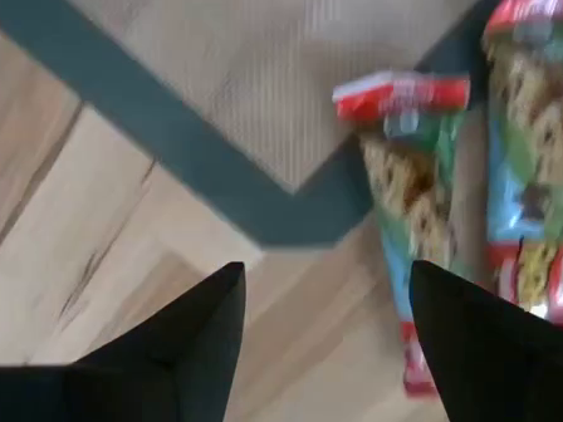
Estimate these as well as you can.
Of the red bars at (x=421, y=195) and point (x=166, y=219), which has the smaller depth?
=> the red bars at (x=421, y=195)
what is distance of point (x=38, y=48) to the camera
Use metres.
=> 0.149 metres
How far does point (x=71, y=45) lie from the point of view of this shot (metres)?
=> 0.148 metres
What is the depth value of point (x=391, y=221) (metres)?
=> 0.146 metres
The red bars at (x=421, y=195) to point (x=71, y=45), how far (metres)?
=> 0.137 metres
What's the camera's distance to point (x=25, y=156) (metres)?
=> 0.161 metres
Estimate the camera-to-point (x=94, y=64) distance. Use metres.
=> 0.150 metres
